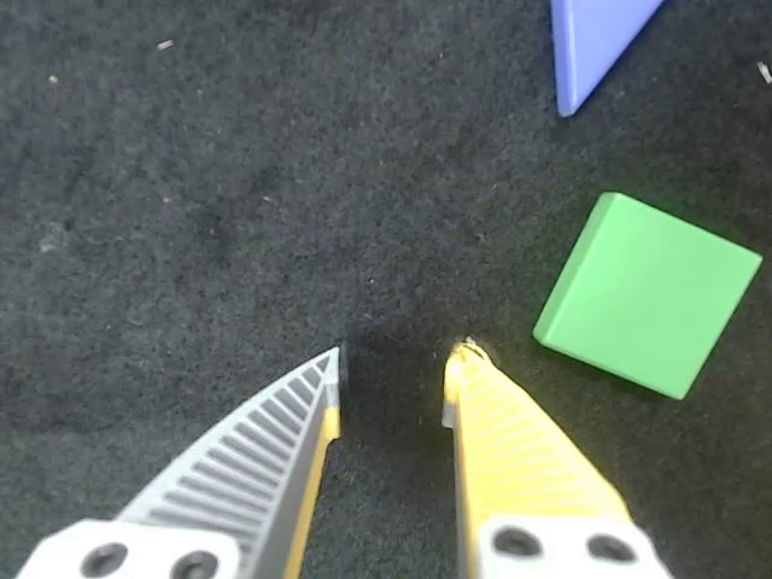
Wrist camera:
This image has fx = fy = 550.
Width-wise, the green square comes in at 3.9 centimeters.
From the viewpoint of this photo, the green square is 12.7 centimeters away.
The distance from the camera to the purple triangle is 11.9 centimeters.
